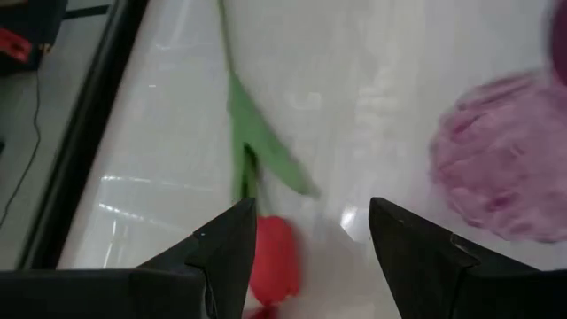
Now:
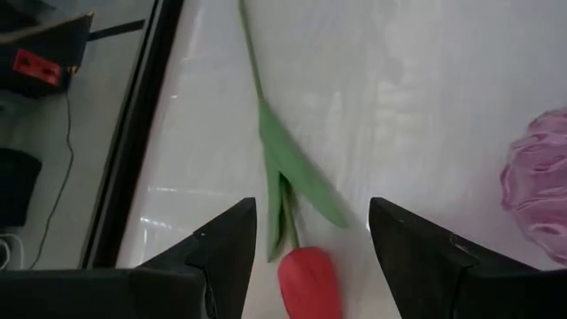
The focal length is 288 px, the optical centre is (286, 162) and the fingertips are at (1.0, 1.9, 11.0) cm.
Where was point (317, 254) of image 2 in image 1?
[279, 223]
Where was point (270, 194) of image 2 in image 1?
[235, 167]
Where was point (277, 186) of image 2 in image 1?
[242, 158]
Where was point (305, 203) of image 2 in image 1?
[269, 174]
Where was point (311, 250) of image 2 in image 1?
[273, 219]
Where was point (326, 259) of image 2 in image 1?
[287, 227]
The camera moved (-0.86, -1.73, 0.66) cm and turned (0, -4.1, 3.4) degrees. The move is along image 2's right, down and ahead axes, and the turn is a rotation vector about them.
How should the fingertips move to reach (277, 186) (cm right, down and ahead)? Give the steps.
Match in image 1: (242, 158)
Lens distortion: small
Without the rotation = (242, 158) rotated by (0, 4.1, -3.4) degrees = (263, 160)
Shift in y = 160 - 186 = -26 px
Pixels from centre = 160 - 162 = -2 px
Depth = (focal length * move down - pixels from centre * move ahead) / shift = (288 * (-1.73) - (-2) * 0.66) / (-26) = (-498.24 - (-1.32)) / (-26) = -496.92 / (-26) = 19.1 cm
Right of the camera = (x - centre x) * depth / focal length = (277 - 286) * 19.1 / 288 = -0.6 cm
Down from the camera = (y - centre y) * depth / focal length = (186 - 162) * 19.1 / 288 = 1.6 cm
From the fingertips = (right, down, depth) - fingertips = (-0.6, 1.6, 19.1) - (1.0, 1.9, 11.0) = (-1.6, -0.3, 8.1) cm
Would closing now pinch that exact spot? no
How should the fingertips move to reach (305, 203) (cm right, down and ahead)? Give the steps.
Match in image 1: (269, 174)
Lens distortion: small
Without the rotation = (269, 174) rotated by (0, 4.1, -3.4) degrees = (290, 174)
Shift in y = 174 - 203 = -29 px
Pixels from centre = 174 - 162 = 12 px
Depth = (focal length * move down - pixels from centre * move ahead) / shift = (288 * (-1.73) - 12 * 0.66) / (-29) = (-498.24 - 7.92) / (-29) = -506.16 / (-29) = 17.5 cm
Right of the camera = (x - centre x) * depth / focal length = (305 - 286) * 17.5 / 288 = 1.2 cm
Down from the camera = (y - centre y) * depth / focal length = (203 - 162) * 17.5 / 288 = 2.5 cm
From the fingertips = (right, down, depth) - fingertips = (1.2, 2.5, 17.5) - (1.0, 1.9, 11.0) = (0.2, 0.6, 6.5) cm
Would closing now pinch that exact spot? no
